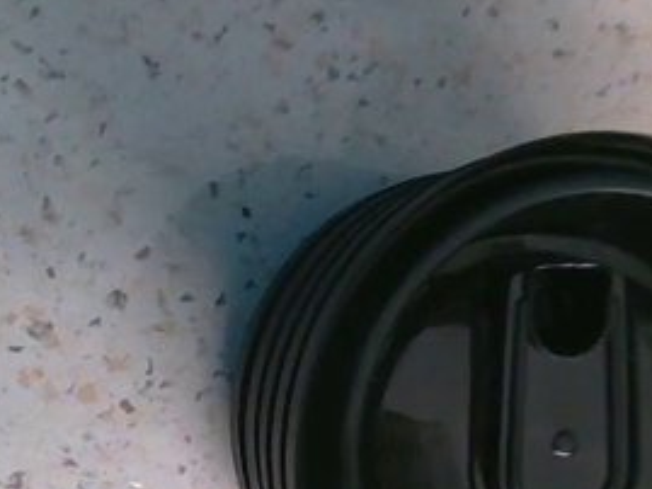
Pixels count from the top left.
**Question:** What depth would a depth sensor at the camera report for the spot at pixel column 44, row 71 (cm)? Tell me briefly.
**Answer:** Looks like 16.5 cm.

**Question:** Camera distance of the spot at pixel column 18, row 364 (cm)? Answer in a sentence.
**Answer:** The spot at pixel column 18, row 364 sits about 16.6 cm away.

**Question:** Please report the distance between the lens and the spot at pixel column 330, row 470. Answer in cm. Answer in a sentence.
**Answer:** It's about 12.5 cm away.

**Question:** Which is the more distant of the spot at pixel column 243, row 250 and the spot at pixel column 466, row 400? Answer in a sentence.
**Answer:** My answer is the spot at pixel column 243, row 250.

